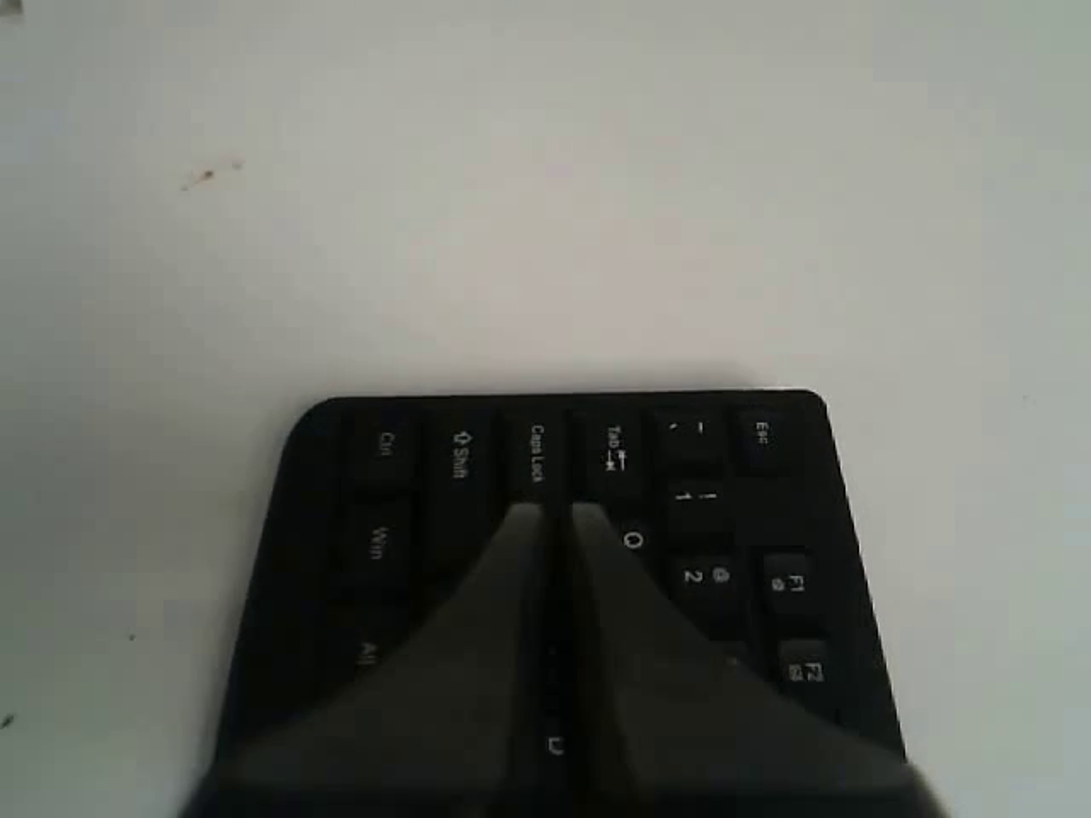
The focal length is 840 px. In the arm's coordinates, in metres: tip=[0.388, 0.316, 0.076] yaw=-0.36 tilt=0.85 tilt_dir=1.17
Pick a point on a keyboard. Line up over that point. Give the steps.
Keyboard: pixel (394, 510)
Going straight down, the gripper lands at: (527, 692)
Offset right in the picture ≈ -0.032 m
Offset up in the picture ≈ 0.036 m
Picture right, in the arm's axes = (cos(yaw), sin(yaw)) = (cos(-0.36), sin(-0.36)) = (0.936, -0.352)
Picture up, in the arm's axes = (-sin(yaw), cos(yaw)) = (0.352, 0.936)
Move = offset right * picture right + offset up * picture up = -0.032 * (0.936, -0.352) + 0.036 * (0.352, 0.936) = (-0.017, 0.045) m
Target = tip + move = (0.388, 0.316) + (-0.017, 0.045) = (0.371, 0.361) m
Distance to move = sqrt((-0.017)^2 + 0.045^2) = 0.048 m
Lined up before moving (within 0.02 m)? 0.048 >= 0.02, so no
